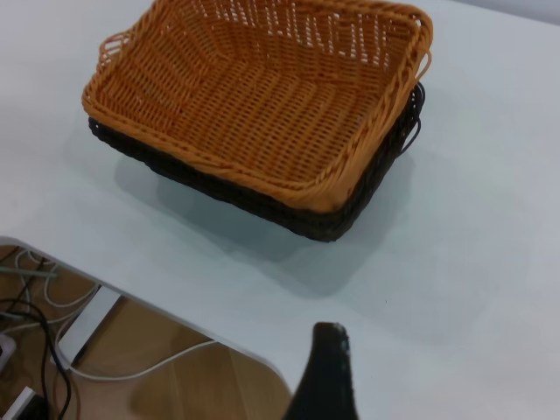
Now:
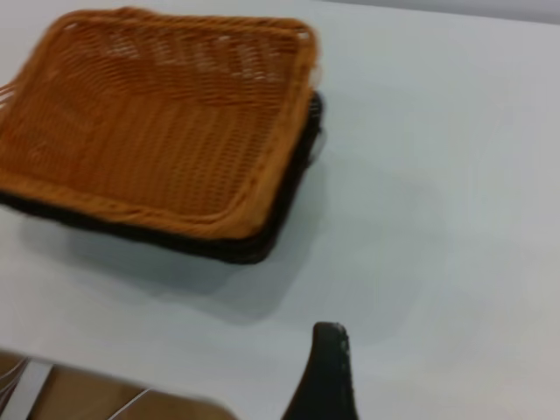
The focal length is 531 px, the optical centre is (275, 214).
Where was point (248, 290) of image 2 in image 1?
[315, 264]
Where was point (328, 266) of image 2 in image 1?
[398, 257]
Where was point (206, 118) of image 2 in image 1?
[305, 92]
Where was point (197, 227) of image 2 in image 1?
[283, 192]
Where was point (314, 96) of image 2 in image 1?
[416, 86]
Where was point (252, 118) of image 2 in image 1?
[350, 98]
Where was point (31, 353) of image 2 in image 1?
[105, 280]
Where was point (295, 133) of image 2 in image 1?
[394, 117]
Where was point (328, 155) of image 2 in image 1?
[418, 148]
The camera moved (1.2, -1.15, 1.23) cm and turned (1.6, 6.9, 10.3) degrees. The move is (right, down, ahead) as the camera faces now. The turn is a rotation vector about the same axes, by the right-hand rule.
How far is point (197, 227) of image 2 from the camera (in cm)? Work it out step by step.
Match in image 1: (283, 192)
Lens distortion: small
Corrected for the turn = (283, 192) rotated by (-1.6, -6.9, -10.3) degrees = (216, 211)
Parallax in x = 216 - 197 = 19 px
Pixels from centre = 216 - 275 = -59 px
Depth = (focal length * move right - pixels from centre * move ahead) / parallax = (531 * 1.2 - (-59) * 1.23) / 19 = (637.2 - (-72.57)) / 19 = 709.77 / 19 = 37.4 cm
